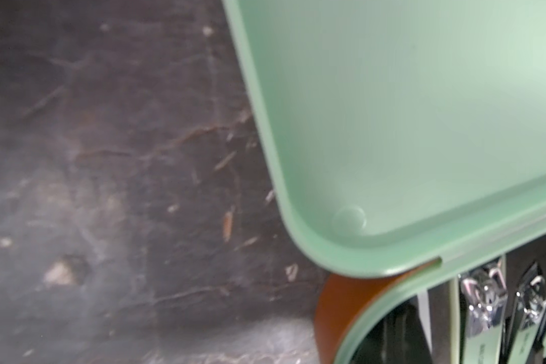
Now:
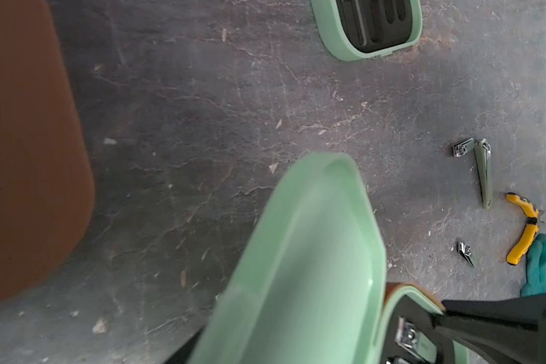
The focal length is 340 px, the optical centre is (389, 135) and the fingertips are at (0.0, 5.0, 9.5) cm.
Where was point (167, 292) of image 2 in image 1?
[194, 244]
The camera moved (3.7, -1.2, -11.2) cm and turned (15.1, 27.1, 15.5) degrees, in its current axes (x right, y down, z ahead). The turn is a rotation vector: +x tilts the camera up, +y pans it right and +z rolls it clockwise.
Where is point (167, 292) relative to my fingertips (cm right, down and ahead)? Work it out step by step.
In image 1: (194, 244)
Lens distortion: small
Without the rotation = (194, 244) rotated by (-15.1, -27.1, -15.5) degrees = (-131, 602)
Parallax in y = 602 − 292 = 310 px
Pixels from centre = 602 − 135 = 467 px
Depth = (focal length × move down − pixels from centre × move ahead) ÷ parallax = (340 × (-1.2) − 467 × (-11.2)) ÷ 310 = (-408 − (-5230.4)) ÷ 310 = 4822.4 ÷ 310 = 15.6 cm
Right of the camera ≈ -10.3 cm
Down from the camera ≈ 6.8 cm
Offset = (right, down, depth) − fingertips = (-10.3, 6.8, 15.6) − (0.0, 5.0, 9.5) = (-10.3, 1.8, 6.1) cm
Between the fingers? no
